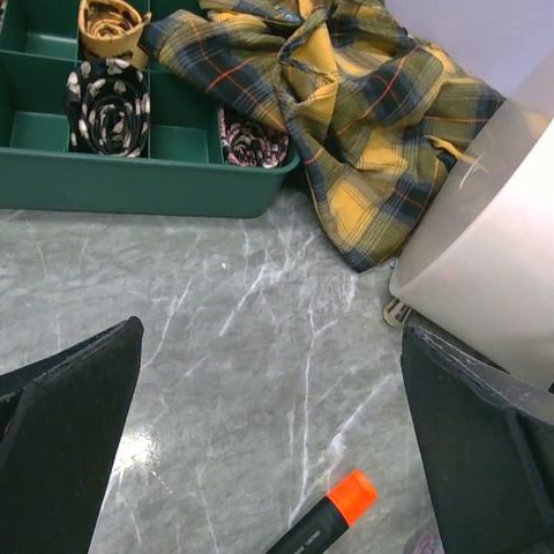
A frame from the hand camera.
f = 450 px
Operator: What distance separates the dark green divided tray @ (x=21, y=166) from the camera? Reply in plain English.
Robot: The estimated depth of the dark green divided tray @ (x=21, y=166) from the camera is 32.2 cm.
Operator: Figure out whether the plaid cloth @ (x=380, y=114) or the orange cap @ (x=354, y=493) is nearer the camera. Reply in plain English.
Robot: Between the plaid cloth @ (x=380, y=114) and the orange cap @ (x=354, y=493), the nearer to the camera turns out to be the orange cap.
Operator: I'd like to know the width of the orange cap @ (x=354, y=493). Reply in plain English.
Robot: The breadth of the orange cap @ (x=354, y=493) is about 3.1 cm.
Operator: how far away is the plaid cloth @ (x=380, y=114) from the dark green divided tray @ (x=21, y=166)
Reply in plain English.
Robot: The segment joining the dark green divided tray @ (x=21, y=166) and the plaid cloth @ (x=380, y=114) has a length of 30.1 cm.
